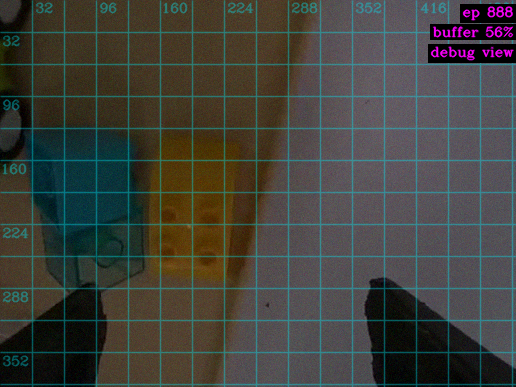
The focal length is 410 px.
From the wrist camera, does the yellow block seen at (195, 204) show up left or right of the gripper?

Hmm, left.

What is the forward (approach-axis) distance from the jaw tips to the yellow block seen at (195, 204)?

6.1 cm or so.

